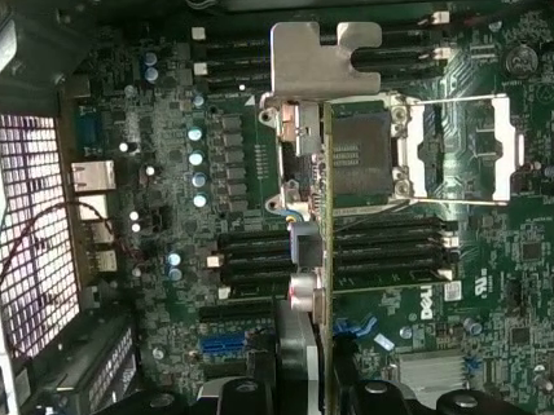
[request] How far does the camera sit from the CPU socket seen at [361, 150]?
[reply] Roughly 32.0 centimetres.
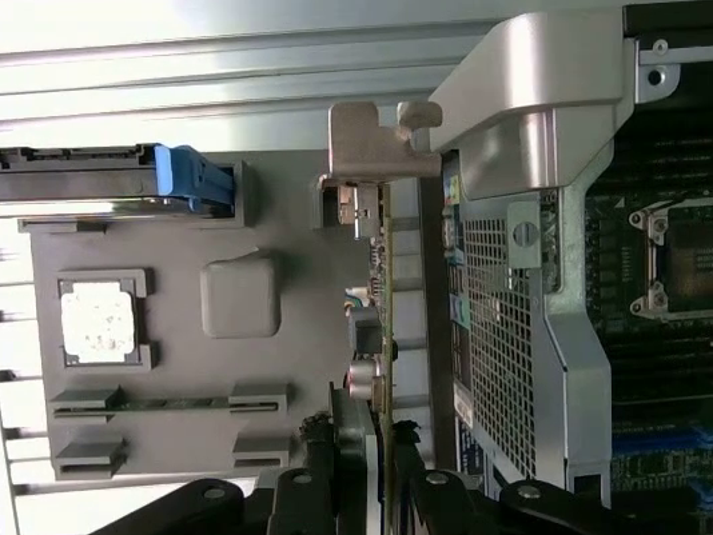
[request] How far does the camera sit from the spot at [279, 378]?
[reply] Roughly 34.1 centimetres.
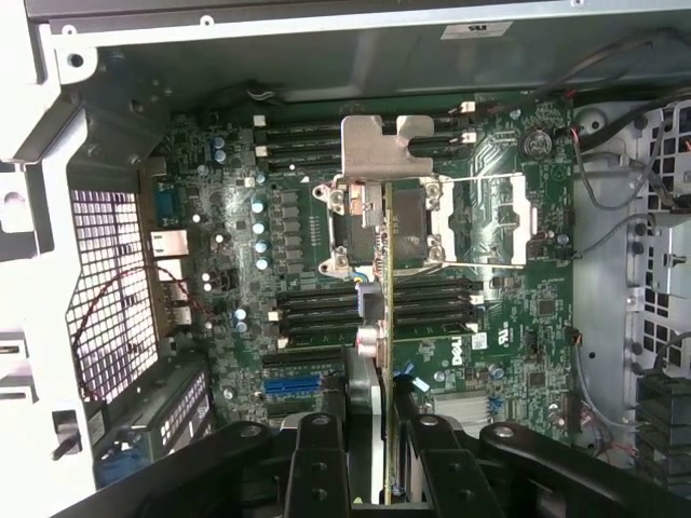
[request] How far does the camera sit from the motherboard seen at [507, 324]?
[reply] Roughly 32.8 centimetres.
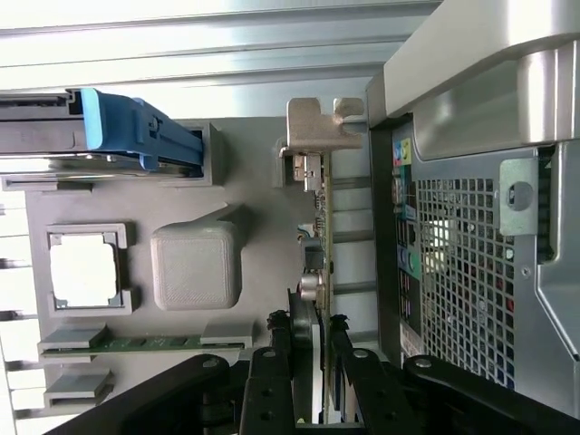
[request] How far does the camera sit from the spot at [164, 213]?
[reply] Roughly 25.6 centimetres.
